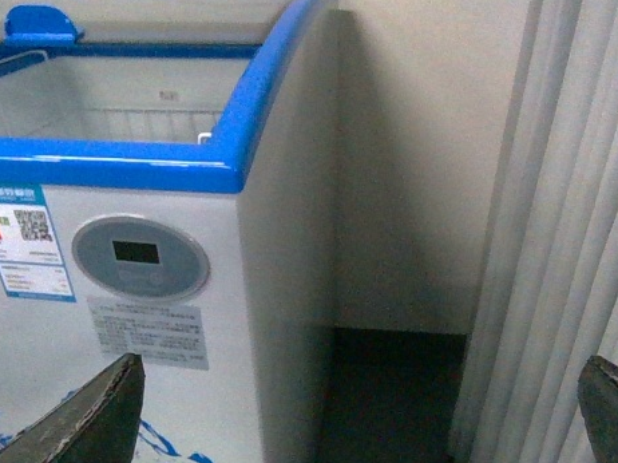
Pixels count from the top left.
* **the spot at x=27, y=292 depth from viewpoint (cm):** 46.8
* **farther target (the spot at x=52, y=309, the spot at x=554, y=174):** spot at x=554, y=174
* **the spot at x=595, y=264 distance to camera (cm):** 57.1
